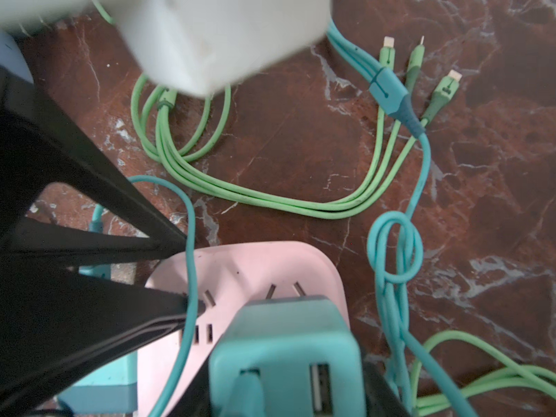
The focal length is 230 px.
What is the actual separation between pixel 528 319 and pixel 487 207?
6.2cm

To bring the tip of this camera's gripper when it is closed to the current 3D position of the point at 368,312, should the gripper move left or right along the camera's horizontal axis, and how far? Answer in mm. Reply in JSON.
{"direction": "right", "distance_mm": 51}

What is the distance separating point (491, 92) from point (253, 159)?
15.8 centimetres

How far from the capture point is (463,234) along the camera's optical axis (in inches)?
5.35

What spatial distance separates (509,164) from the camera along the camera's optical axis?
140 mm

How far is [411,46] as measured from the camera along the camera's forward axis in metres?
0.15

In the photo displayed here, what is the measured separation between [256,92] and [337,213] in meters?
0.09

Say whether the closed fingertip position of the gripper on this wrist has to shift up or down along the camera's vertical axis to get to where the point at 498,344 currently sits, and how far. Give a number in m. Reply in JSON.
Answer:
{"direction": "down", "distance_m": 0.020}

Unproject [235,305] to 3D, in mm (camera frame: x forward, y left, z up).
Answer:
(109, 19, -42)

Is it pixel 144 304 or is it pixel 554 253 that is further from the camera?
pixel 554 253

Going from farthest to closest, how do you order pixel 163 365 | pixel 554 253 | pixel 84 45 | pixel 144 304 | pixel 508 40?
pixel 84 45, pixel 508 40, pixel 554 253, pixel 163 365, pixel 144 304

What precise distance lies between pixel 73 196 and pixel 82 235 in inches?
2.97

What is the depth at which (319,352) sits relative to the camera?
61 millimetres

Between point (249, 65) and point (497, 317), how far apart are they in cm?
17.7

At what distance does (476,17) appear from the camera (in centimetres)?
15.5

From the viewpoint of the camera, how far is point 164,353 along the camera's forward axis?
0.356 ft

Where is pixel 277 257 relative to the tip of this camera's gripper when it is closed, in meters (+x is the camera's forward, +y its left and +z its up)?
(0.017, 0.002, 0.029)

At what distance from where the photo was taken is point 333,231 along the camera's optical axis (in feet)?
0.46

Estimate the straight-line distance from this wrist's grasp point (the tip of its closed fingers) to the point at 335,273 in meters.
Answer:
0.04

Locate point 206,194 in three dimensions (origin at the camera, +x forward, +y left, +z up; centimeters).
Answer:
(15.0, 4.5, 0.8)

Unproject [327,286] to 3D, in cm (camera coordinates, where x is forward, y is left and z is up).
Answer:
(10.8, -2.3, -3.4)

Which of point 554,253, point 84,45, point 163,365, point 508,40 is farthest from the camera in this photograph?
point 84,45

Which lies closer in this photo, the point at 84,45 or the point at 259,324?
the point at 259,324

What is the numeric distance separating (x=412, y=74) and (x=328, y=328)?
15.4 centimetres

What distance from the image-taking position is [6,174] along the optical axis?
0.220 ft

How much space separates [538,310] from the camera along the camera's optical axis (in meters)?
0.13

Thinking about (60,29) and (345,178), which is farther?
(60,29)
